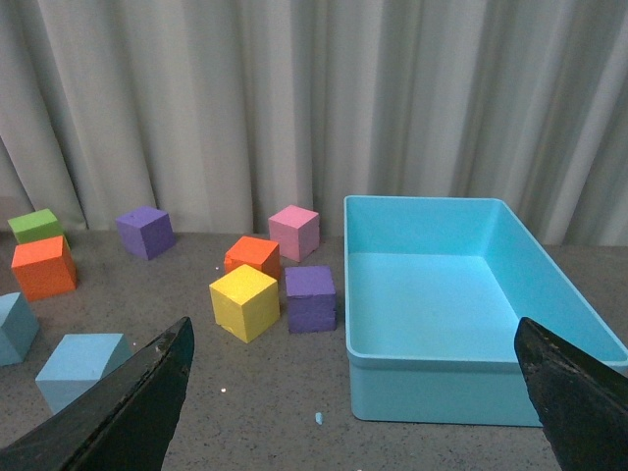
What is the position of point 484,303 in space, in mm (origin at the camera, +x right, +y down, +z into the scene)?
(233, 87, 535)

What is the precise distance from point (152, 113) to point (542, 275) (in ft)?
2.001

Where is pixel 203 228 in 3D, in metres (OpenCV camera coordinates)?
(-0.205, -0.022, 0.720)

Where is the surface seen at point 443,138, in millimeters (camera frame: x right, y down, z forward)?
(212, -168, 643)

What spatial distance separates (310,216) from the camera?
0.641 meters

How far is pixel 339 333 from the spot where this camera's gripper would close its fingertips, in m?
0.398

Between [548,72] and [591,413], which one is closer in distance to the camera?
[591,413]

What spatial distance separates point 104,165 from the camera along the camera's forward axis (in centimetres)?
63.4

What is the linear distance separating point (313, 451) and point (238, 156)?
465mm

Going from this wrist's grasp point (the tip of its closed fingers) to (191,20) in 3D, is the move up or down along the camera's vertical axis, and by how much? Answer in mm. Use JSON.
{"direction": "up", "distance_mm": 326}

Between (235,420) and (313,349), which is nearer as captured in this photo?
(235,420)

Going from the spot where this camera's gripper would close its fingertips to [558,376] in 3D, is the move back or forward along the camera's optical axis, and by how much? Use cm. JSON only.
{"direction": "back", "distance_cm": 1.7}

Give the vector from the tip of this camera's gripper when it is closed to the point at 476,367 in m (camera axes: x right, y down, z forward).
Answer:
(0.126, 0.083, 0.222)

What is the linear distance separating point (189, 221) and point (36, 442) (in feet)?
2.253

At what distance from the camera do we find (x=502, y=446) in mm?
357

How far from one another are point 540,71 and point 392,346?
460 mm

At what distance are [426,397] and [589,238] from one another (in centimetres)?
57.6

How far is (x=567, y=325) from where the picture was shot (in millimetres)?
400

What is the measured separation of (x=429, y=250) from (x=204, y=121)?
41.6 centimetres

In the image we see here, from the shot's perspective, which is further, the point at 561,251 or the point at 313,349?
the point at 561,251

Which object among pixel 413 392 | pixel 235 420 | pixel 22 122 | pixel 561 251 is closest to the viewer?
pixel 413 392

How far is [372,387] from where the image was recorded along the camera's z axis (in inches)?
13.57

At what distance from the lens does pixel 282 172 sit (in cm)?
66.7

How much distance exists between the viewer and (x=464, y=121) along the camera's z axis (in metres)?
0.614

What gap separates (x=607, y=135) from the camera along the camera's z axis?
632mm

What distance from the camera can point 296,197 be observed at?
2.225 feet

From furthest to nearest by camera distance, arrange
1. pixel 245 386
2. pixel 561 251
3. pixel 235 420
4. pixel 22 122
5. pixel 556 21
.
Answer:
pixel 561 251 → pixel 22 122 → pixel 556 21 → pixel 245 386 → pixel 235 420
